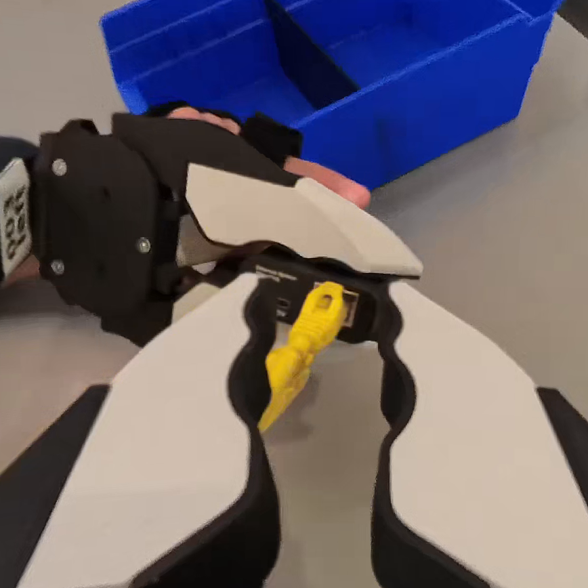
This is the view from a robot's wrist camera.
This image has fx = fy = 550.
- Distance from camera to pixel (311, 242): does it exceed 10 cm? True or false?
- True
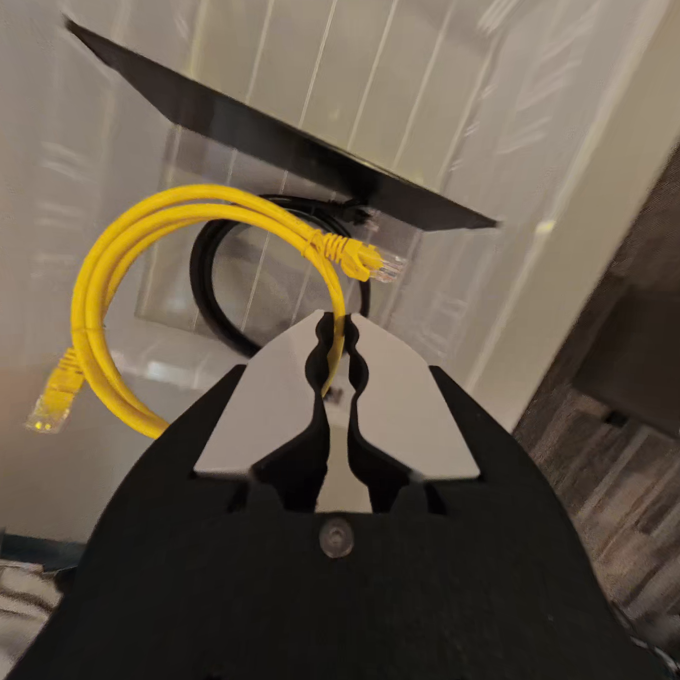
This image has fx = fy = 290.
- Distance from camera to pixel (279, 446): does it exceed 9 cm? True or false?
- False
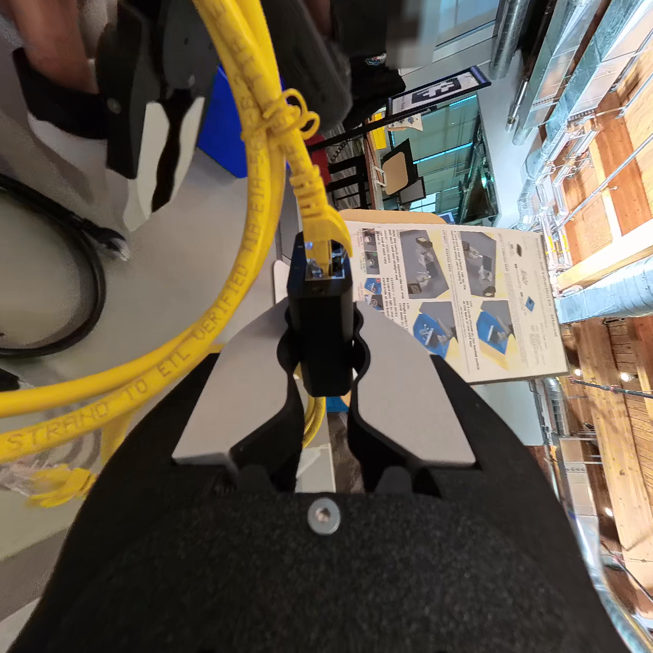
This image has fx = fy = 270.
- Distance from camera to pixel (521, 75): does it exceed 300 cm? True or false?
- True
